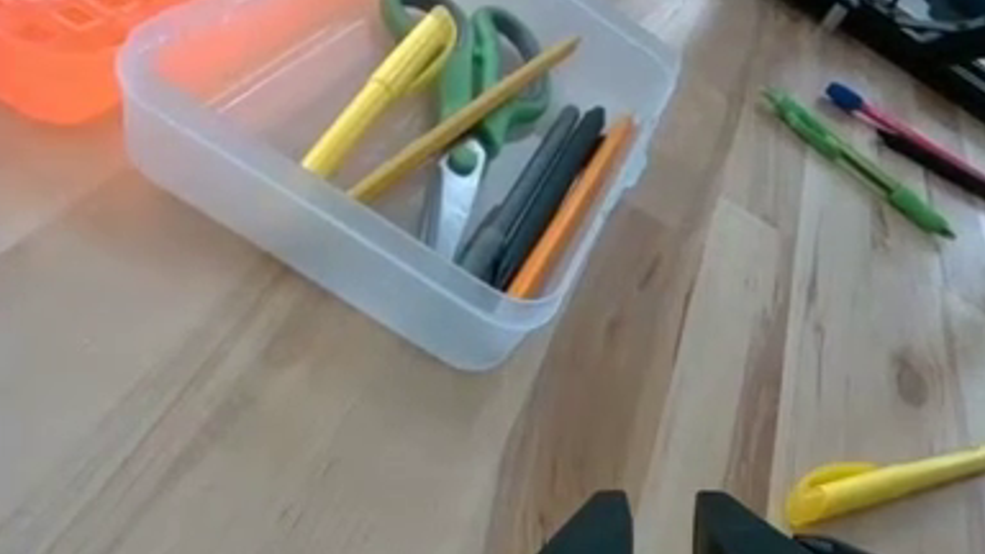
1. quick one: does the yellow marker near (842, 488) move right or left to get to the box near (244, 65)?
Left.
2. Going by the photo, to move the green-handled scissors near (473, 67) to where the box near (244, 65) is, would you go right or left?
Left.
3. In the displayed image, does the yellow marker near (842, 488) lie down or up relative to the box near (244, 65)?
Down.
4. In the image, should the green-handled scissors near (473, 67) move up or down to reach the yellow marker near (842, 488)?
Down.
